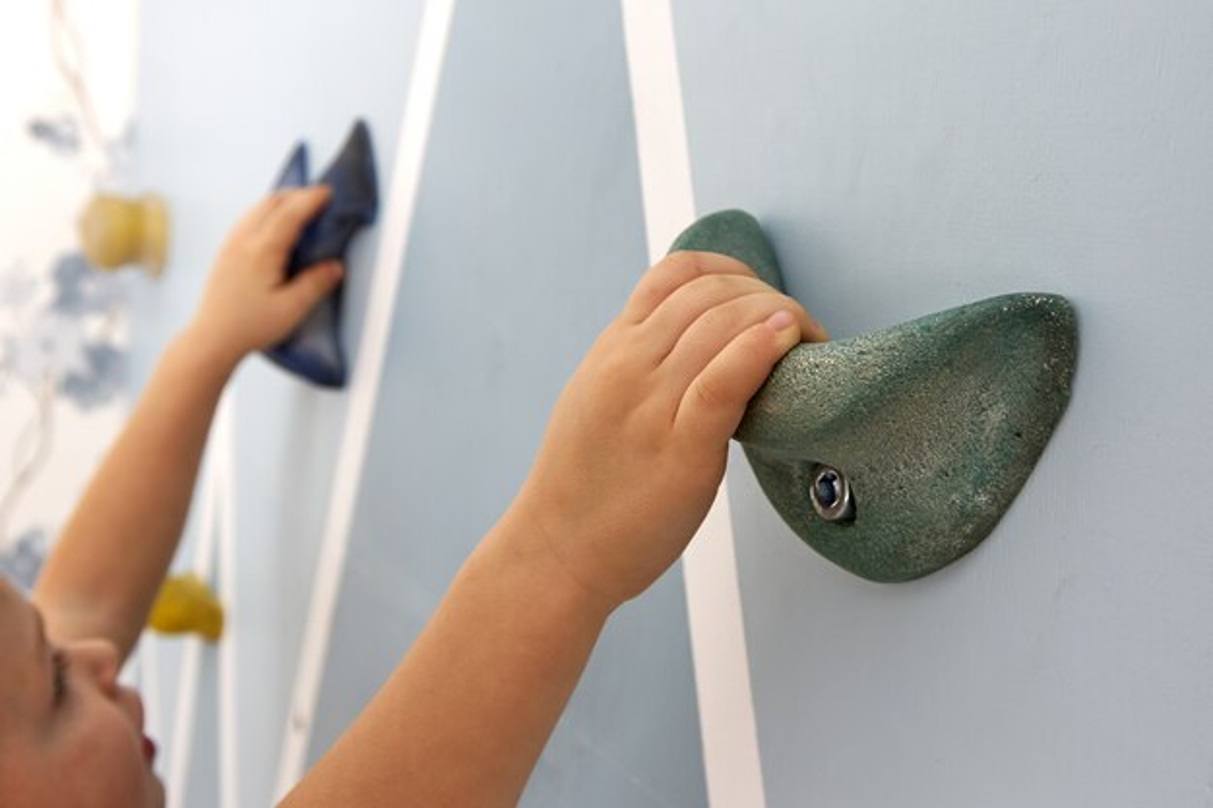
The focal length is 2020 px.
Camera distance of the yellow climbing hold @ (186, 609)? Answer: 1.209 meters.
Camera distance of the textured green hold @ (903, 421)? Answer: 0.667 meters.
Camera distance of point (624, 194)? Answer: 0.815 meters.
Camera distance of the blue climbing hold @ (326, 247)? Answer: 1.022 meters.
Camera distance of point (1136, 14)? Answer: 0.631 meters.
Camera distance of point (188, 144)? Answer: 1.322 meters.
